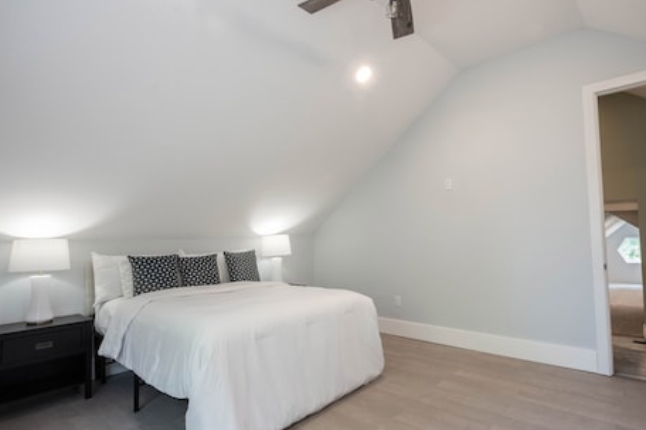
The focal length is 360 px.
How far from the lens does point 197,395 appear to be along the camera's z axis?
1.89 m

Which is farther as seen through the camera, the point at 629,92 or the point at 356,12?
the point at 629,92

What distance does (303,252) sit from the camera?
16.8ft

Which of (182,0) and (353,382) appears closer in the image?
(182,0)

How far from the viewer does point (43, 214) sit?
2.91 meters

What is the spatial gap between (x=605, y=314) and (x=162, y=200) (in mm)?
3863

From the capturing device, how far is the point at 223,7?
88.0 inches

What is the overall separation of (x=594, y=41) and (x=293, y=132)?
2.65m

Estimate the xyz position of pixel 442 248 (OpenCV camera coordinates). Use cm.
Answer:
(131, 36, 373)

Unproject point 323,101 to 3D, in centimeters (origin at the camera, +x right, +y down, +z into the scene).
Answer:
(3, -100, 316)

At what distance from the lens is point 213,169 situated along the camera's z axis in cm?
327

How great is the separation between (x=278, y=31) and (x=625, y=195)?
4083mm

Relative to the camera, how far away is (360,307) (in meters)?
2.80

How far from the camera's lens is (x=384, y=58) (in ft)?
10.1

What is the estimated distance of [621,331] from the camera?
3789mm

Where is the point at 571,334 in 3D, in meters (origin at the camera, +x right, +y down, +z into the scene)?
(2.13, 1.02, 2.82)

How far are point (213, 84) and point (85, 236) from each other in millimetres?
1826

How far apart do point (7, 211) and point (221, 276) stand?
5.99 feet

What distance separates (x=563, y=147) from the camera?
2.92 meters

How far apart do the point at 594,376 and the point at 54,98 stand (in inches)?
166

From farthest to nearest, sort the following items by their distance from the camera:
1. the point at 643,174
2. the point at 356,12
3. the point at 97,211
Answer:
the point at 643,174 → the point at 97,211 → the point at 356,12

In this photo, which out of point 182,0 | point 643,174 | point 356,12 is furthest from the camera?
point 643,174

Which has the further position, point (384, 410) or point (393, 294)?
point (393, 294)
